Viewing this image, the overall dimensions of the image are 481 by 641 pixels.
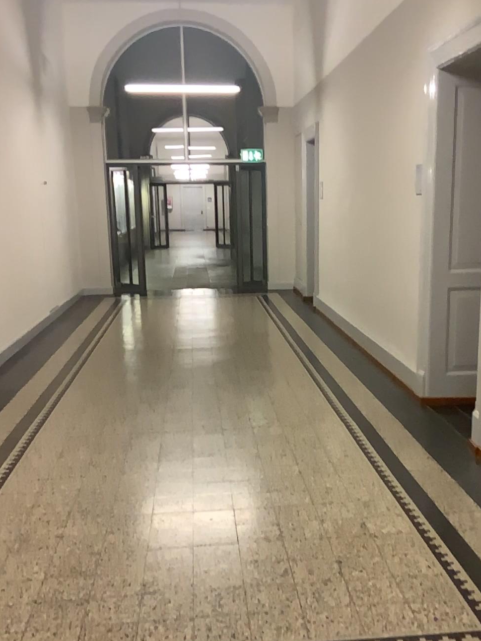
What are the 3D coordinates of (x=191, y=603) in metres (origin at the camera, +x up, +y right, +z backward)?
(-1.06, -0.18, -2.94)

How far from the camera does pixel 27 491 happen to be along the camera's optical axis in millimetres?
4120

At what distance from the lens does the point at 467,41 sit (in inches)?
191

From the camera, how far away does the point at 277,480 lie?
165 inches

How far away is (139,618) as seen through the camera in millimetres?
2841

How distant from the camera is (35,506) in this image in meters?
3.92

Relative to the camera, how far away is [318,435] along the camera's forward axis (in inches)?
193

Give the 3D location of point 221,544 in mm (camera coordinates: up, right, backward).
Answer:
(-983, -84, -3449)

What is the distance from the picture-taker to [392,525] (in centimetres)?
357

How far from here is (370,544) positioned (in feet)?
11.1

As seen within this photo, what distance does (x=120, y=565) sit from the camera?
3265 mm
